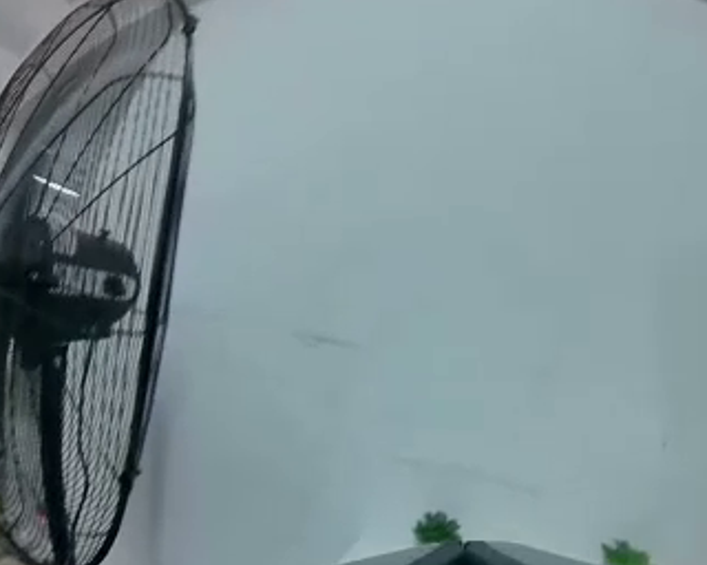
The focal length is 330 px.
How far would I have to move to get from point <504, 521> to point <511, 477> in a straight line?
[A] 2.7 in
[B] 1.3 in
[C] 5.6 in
A
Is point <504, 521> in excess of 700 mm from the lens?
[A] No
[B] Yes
A
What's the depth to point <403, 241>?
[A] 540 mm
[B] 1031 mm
A
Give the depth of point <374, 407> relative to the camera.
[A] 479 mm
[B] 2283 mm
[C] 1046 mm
A
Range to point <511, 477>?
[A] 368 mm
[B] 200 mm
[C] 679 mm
A
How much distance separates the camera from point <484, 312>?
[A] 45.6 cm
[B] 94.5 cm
A
